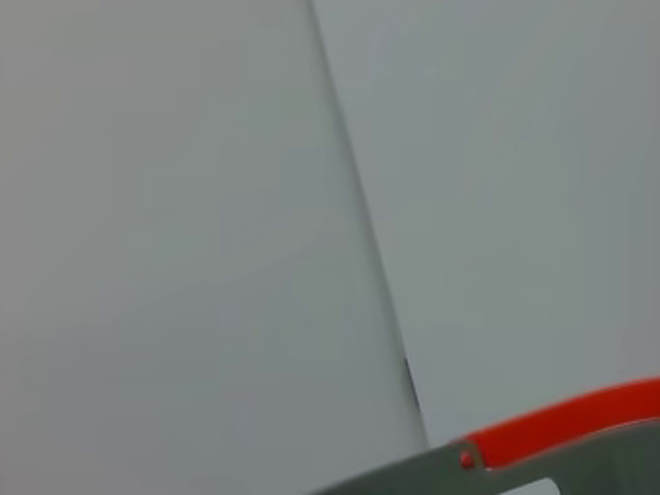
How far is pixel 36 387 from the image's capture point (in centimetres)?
86.9

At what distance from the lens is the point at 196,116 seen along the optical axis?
3.100 ft

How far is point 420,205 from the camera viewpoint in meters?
0.921

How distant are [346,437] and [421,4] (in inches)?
14.12

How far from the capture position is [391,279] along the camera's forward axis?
0.978 metres

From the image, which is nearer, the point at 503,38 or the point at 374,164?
the point at 503,38

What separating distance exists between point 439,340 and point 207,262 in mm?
200

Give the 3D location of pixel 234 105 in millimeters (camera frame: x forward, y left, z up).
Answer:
(959, 79, 118)

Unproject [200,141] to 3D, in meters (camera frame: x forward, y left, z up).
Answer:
(0.943, 0.106, 0.086)

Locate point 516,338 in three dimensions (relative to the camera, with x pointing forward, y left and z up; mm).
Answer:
(855, -140, -68)

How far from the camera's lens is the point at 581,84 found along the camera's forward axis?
74.9 cm

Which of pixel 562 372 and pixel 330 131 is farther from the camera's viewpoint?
pixel 330 131

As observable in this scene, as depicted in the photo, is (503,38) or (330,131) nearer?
(503,38)

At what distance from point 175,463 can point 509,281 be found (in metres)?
0.298

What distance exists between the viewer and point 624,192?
0.736 metres

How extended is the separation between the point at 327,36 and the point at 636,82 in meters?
0.344

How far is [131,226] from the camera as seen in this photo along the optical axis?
35.92 inches

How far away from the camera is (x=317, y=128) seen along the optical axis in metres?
0.985

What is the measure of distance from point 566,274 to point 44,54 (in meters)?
0.434

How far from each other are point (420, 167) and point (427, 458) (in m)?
0.316

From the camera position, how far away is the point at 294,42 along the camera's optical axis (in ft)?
3.241
